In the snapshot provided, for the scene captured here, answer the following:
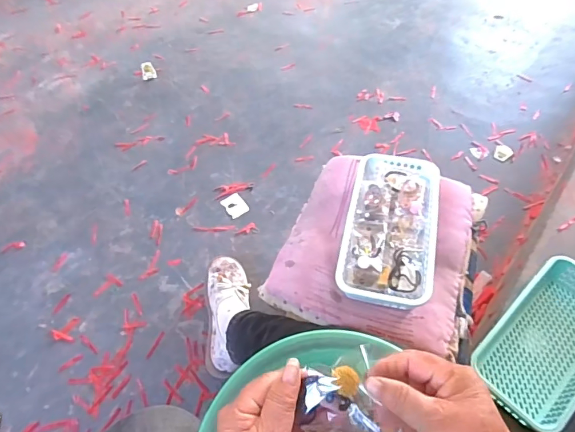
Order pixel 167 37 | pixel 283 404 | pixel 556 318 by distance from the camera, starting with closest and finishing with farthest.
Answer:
1. pixel 283 404
2. pixel 556 318
3. pixel 167 37

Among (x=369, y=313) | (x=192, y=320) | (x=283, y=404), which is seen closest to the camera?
(x=283, y=404)

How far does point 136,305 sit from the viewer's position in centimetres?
92.4

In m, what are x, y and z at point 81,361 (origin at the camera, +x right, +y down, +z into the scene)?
(-0.420, 0.296, 0.864)

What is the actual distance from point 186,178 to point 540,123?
40.53 inches

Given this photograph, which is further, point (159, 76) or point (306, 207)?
point (159, 76)

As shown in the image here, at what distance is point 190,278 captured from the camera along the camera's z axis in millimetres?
952

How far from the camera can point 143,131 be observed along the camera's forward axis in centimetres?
125.7

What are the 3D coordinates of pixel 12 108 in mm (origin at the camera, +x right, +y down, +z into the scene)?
(-874, -342, 1328)

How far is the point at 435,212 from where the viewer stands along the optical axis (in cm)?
63.8

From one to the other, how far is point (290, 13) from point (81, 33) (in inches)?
31.56

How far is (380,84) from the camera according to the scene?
1354 millimetres

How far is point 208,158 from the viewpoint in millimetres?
1178

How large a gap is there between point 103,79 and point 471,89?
1.211 m

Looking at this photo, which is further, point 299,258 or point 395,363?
point 299,258

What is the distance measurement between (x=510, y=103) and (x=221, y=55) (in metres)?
0.951

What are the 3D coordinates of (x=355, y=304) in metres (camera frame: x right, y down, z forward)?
(0.098, 0.126, 0.608)

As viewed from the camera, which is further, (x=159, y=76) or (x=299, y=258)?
(x=159, y=76)

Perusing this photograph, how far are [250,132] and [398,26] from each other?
31.40 inches

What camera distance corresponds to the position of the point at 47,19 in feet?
5.410

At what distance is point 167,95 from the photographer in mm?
1347

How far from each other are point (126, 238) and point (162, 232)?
3.40 inches

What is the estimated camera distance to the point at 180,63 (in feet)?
4.724
